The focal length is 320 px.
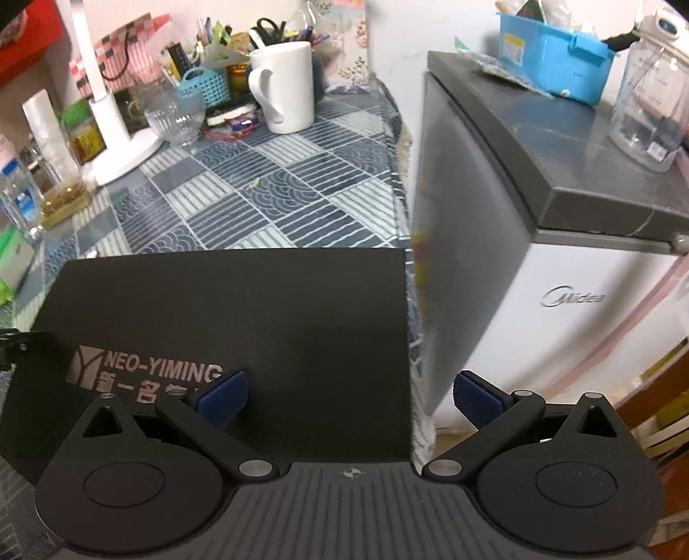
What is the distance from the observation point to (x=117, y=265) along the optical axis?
0.210m

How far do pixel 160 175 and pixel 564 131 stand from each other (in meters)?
0.516

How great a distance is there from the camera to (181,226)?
29.3 centimetres

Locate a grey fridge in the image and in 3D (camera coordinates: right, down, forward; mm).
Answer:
[538, 241], at (163, -49, 246)

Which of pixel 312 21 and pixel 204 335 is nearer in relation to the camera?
pixel 204 335

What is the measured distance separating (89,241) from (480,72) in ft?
2.021

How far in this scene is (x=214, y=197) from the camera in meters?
0.318

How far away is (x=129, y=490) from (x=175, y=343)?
0.468ft

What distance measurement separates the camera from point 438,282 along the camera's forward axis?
61.2cm

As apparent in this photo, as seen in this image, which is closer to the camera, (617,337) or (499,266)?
(499,266)

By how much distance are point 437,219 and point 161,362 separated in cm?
55.0

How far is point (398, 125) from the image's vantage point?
665 millimetres

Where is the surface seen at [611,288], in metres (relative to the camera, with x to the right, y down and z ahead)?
(0.311, -0.010, 0.295)

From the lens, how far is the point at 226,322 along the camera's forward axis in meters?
0.173

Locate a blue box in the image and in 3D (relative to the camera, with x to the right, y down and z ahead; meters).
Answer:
(555,60), at (0.296, -0.345, 0.301)

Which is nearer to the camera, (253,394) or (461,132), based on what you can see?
(253,394)

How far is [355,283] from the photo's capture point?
185 millimetres

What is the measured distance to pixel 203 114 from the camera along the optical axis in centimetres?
40.8

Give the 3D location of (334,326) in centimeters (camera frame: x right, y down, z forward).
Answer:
(-0.9, 1.6, 16.9)
